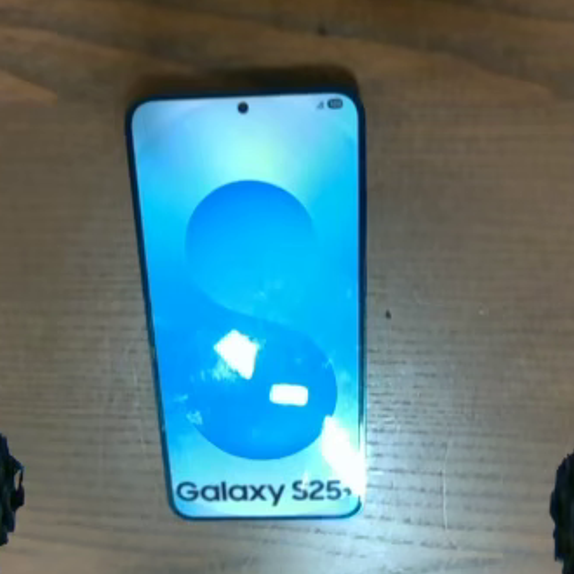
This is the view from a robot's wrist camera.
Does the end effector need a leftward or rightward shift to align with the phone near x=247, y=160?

Left.

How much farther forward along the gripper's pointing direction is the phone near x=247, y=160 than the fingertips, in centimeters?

10.7cm.

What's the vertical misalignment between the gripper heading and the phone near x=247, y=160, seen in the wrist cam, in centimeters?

Up 2.8cm.

